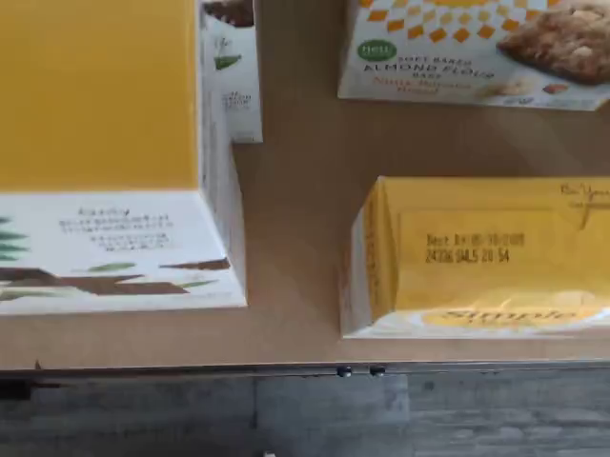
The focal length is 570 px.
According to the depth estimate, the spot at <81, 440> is 96.2 cm from the camera.
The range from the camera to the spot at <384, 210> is 18.6 cm.
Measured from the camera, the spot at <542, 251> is 18.2 cm away.
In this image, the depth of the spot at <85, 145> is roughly 11.4 cm.
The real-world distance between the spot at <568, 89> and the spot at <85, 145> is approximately 28.9 cm.
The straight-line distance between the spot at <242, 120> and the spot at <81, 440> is 84.7 cm.
